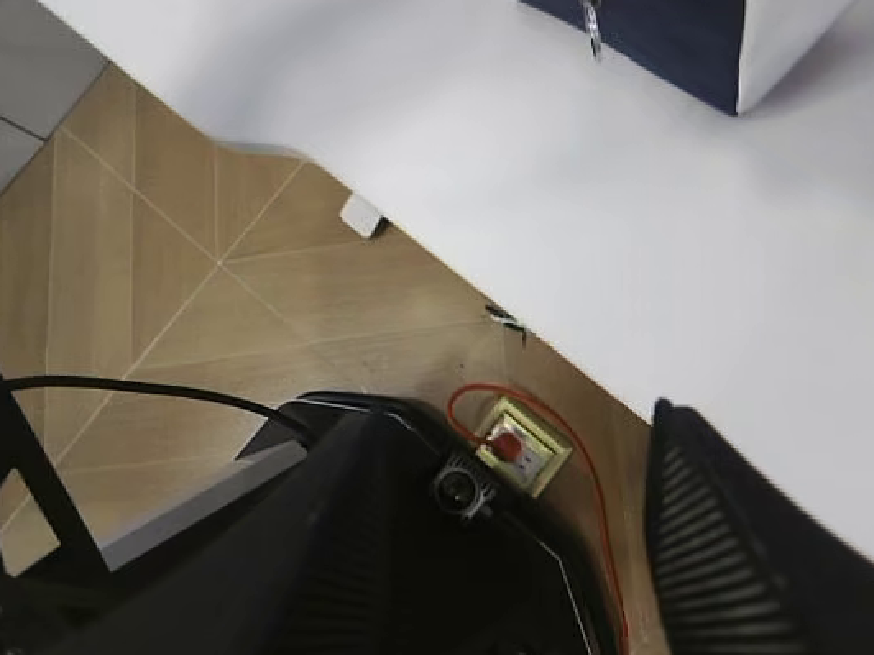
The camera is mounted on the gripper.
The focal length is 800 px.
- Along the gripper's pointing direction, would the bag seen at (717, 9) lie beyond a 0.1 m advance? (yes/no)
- yes
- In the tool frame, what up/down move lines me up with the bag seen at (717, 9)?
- up: 0.044 m
